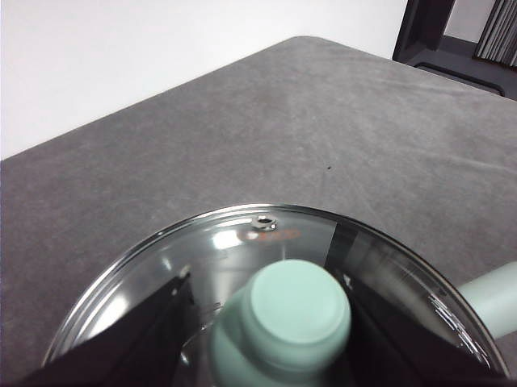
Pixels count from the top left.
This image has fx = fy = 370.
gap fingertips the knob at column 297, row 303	36mm
